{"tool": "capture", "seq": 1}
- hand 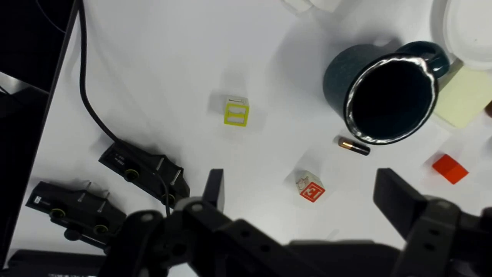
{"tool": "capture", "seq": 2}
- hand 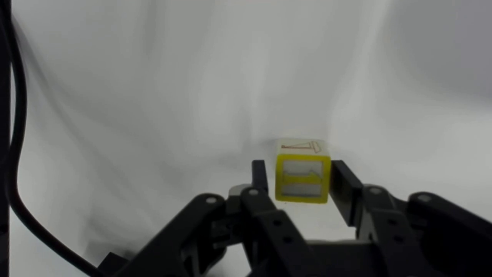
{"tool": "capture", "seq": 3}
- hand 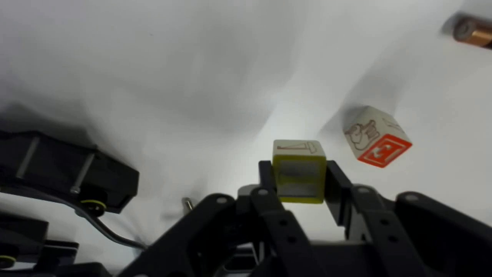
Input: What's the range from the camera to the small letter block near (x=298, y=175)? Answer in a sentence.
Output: The small letter block near (x=298, y=175) sits about 16.0 cm away.
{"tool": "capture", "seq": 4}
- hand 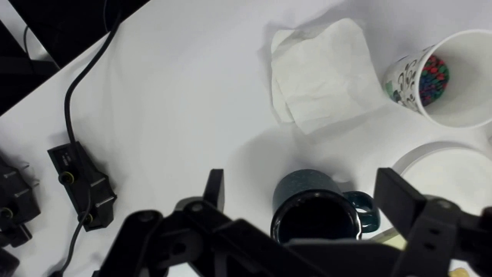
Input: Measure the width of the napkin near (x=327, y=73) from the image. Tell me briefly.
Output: Probably around 12.5 cm.
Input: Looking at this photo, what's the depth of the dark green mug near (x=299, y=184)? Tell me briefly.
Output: 33.8 cm.
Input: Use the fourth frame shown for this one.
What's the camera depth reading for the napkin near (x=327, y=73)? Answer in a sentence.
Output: The camera is 36.1 cm from the napkin near (x=327, y=73).
